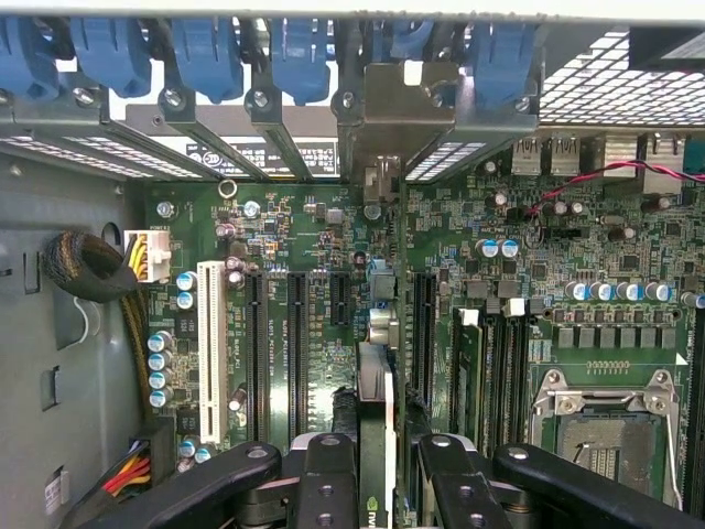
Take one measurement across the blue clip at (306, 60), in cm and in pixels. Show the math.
True size ≈ 1.1 cm
Edges: (271, 62), (327, 60)
Size in the image = √((327 - 271)² + (62 - 60)²) = 56 px
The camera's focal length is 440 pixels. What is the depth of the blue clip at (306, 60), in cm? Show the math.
Distance from the camera = focal length × true size / size in the image = 440 × 1.1 / 56 = 8.6 cm
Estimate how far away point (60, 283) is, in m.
0.148
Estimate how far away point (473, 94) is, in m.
0.100
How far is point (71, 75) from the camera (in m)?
0.097
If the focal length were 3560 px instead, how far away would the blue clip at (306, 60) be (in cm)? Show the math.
Distance from the camera = focal length × true size / size in the image = 3560 × 1.1 / 56 = 69.9 cm
